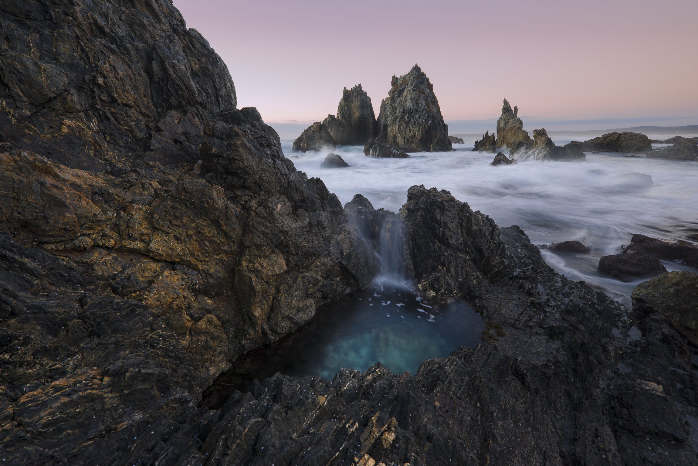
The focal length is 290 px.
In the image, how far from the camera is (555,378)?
28.7 feet

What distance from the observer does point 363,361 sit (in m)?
11.5

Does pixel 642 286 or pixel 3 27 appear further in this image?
pixel 642 286

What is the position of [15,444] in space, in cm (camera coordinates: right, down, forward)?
(-549, 349, 475)

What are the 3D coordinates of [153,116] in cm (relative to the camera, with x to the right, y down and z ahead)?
(-734, -437, 1083)

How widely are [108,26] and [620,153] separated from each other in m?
89.4

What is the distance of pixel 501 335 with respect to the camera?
11305 mm

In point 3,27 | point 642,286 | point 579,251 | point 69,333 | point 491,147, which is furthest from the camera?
point 491,147

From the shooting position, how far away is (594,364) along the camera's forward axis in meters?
9.24

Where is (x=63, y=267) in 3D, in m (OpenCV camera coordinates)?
(-6.85, 0.82, 6.92)

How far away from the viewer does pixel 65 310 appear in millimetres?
6238

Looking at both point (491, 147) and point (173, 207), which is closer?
point (173, 207)

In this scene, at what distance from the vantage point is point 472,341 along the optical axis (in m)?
11.8

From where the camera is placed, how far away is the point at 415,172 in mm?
48094

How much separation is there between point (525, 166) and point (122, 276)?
193ft

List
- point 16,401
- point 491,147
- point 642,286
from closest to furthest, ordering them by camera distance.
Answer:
1. point 16,401
2. point 642,286
3. point 491,147

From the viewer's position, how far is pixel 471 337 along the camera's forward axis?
1200cm

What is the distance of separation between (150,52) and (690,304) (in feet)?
73.1

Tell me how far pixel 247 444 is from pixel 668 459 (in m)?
9.61

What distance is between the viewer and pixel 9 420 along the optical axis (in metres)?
4.86

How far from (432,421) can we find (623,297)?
1353 centimetres

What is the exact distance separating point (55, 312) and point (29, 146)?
4863 millimetres

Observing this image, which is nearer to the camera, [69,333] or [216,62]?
[69,333]
